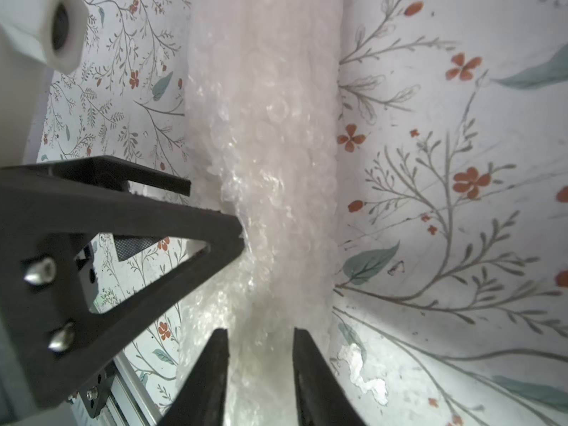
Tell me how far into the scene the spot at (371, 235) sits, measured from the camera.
About 13.5 centimeters from the camera.
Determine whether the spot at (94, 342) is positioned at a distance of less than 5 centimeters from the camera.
no
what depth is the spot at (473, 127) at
Roughly 11.7 centimeters from the viewpoint.
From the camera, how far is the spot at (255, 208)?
It's roughly 10.7 centimeters from the lens.
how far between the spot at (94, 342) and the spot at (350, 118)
~14.7 centimeters
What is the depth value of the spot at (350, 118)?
Estimated at 14.0 centimeters.
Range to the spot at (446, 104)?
It's 12.1 centimeters away.
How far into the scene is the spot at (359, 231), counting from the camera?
Looks like 13.8 centimeters.
